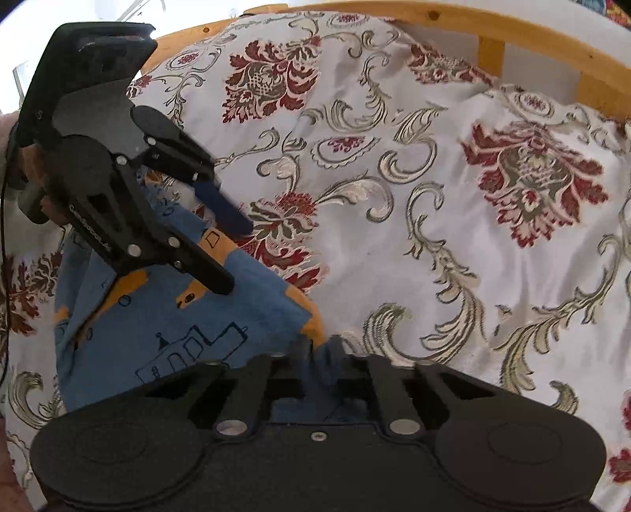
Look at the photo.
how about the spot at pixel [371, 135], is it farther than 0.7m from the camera no
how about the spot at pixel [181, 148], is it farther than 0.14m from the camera yes
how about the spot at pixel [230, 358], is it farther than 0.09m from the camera yes
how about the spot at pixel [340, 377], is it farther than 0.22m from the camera no
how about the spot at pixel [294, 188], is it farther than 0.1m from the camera yes
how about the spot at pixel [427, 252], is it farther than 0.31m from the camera no
